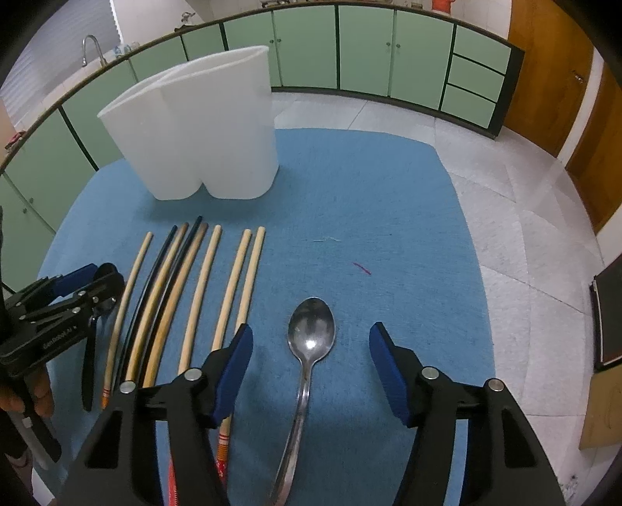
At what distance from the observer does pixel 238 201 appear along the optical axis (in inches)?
7.97

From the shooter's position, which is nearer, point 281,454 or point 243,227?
point 281,454

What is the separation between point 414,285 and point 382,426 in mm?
95

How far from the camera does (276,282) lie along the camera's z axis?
16.2 centimetres

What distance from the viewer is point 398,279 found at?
6.21 inches

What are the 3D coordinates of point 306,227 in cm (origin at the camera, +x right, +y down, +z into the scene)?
(-0.4, -2.9, 18.3)

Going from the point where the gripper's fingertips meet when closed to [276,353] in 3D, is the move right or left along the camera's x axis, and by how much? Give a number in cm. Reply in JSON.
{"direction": "left", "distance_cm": 2.2}

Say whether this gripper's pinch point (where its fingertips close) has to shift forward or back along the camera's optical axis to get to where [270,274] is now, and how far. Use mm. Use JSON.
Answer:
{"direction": "forward", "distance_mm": 36}

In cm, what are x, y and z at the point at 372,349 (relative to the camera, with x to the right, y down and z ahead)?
(3.0, 4.1, 11.0)

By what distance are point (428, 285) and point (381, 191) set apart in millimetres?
94

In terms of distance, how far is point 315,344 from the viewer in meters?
0.133

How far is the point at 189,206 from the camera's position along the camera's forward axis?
20.6cm

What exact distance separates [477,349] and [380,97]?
5.681 feet

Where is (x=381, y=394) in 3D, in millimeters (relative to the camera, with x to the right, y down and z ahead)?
(41, 76, 122)

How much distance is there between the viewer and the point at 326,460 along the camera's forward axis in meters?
0.103

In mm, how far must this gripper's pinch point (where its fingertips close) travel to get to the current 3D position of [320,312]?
16

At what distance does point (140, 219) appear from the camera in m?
0.207

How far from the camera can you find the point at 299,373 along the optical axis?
0.432 ft

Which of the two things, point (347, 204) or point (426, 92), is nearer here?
point (347, 204)

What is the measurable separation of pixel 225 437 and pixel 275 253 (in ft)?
0.431

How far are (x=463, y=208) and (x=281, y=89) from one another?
62.97 inches

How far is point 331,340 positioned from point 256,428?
0.071m

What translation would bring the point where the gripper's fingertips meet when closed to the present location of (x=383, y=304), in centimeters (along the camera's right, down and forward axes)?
(4.6, -1.1, 2.1)

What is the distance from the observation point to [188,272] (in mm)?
170

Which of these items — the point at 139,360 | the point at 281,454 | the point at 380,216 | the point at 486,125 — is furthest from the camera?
the point at 486,125

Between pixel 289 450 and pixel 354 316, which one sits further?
pixel 354 316

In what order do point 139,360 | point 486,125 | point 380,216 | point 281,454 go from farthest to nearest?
point 486,125 > point 380,216 > point 139,360 > point 281,454
